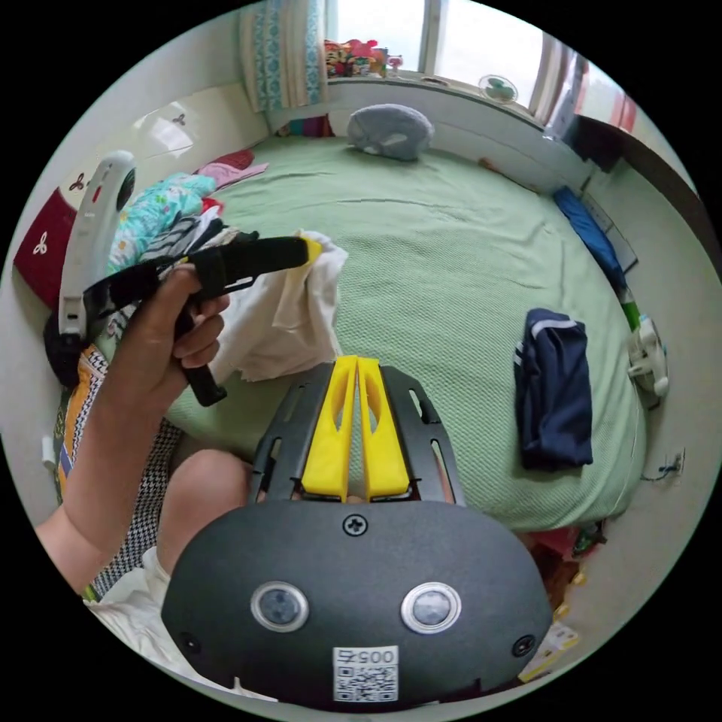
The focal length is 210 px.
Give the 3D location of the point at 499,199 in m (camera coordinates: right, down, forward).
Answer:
(0.569, -0.694, 0.604)

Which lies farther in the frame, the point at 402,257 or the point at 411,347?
the point at 402,257

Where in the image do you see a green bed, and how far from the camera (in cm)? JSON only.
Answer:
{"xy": [421, 248], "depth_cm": 43.8}

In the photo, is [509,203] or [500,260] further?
[509,203]

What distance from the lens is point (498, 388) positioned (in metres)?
0.32

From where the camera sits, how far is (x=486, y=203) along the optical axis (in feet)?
1.89

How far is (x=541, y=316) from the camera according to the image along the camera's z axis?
324 millimetres

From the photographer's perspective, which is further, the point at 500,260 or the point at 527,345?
the point at 500,260

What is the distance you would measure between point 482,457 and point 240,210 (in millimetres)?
959

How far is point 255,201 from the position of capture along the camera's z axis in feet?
1.80

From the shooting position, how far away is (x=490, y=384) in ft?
1.07

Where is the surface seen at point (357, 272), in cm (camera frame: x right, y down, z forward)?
(-1.2, -19.4, 41.3)

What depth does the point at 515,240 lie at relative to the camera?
0.48 metres

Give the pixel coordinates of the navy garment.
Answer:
[555,387]

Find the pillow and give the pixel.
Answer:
(391,129)

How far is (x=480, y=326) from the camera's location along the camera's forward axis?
363mm

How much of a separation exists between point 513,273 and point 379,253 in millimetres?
344

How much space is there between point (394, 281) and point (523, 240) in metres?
0.52

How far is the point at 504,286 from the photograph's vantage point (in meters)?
0.40

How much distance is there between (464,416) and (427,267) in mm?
323
